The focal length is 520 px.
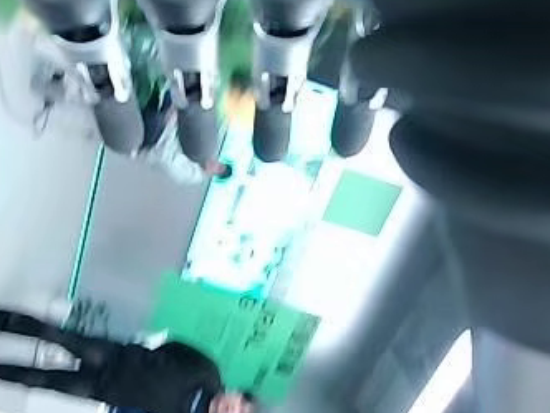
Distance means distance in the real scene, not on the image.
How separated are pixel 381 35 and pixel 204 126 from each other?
0.116 metres

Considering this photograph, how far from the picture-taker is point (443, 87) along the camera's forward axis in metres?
0.089

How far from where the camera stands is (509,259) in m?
0.095

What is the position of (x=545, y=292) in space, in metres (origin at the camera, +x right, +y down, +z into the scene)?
(0.049, 0.016, 0.095)

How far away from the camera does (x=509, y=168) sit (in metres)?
0.090

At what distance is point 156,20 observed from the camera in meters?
0.159

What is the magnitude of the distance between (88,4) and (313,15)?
62 millimetres

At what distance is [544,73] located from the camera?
0.078 m

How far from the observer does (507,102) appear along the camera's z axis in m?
0.083

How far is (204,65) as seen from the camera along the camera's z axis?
0.175 m

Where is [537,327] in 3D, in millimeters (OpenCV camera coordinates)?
(50, 23, 99)

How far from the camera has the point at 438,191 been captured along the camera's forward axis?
0.323ft

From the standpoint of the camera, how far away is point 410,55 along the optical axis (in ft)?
0.298

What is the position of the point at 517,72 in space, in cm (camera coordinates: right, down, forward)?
(3.4, -1.8, 8.1)
